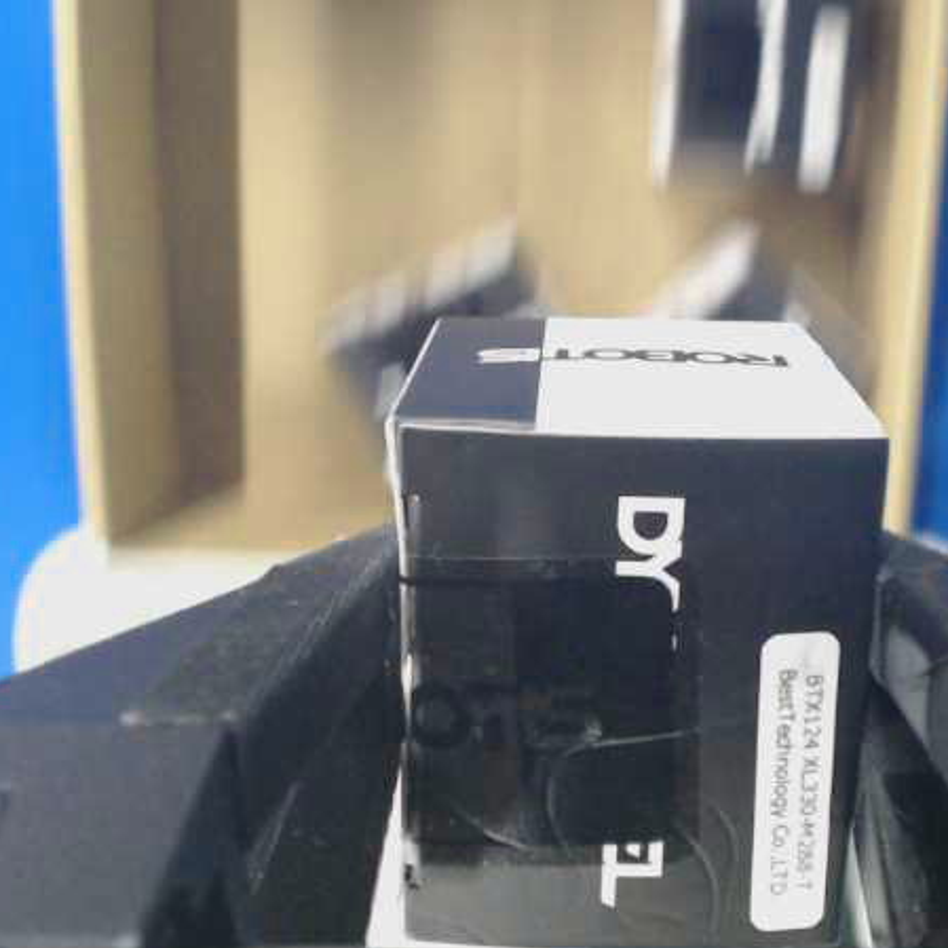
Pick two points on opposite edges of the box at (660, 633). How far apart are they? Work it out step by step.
Real size: about 4.2 cm
Edges: (404, 633), (868, 633)
Size in pixels = 868 - 404 = 464 px
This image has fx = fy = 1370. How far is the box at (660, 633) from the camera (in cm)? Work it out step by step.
Depth = focal length * real size / size in pixels = 1370 * 4.2 / 464 = 12.4 cm
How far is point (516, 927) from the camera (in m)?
0.133
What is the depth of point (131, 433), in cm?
38.3
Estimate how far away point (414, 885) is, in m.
0.132
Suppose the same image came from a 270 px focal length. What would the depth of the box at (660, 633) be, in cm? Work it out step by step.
Depth = focal length * real size / size in pixels = 270 * 4.2 / 464 = 2.4 cm
